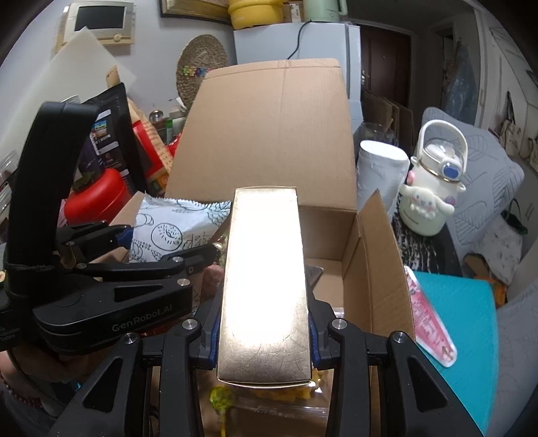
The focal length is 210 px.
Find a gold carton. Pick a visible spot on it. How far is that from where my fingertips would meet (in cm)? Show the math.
Where the fingertips would meet: at (266, 286), depth ~ 12.9 cm
Gold carton: at (264, 342), depth ~ 8.0 cm
Forward = object depth - fingertip depth = 8.0 - 12.9 = -4.9 cm
Right of the fingertips ~ -0.1 cm
Down from the fingertips ~ 1.2 cm
Total distance = sqrt(forward**2 + right**2 + down**2) = sqrt((-4.9)**2 + (-0.1)**2 + 1.2**2) = 5.0 cm
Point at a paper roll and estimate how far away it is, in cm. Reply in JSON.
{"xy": [382, 164], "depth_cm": 24.3}
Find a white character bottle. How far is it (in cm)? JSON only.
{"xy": [432, 188], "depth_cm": 22.4}
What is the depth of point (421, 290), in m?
0.195
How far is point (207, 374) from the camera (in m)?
0.169
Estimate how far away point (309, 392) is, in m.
0.134
